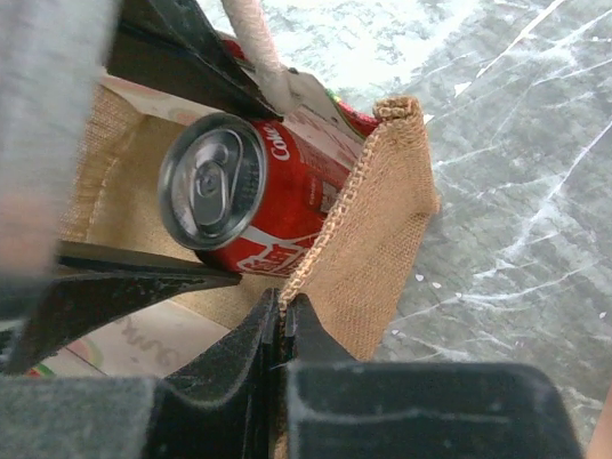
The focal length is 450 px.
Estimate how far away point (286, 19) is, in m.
0.305
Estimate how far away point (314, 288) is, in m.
0.143
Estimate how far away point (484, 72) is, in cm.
26.7
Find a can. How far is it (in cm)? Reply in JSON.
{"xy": [248, 192], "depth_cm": 16.2}
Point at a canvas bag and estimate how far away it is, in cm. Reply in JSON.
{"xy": [353, 272], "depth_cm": 17.4}
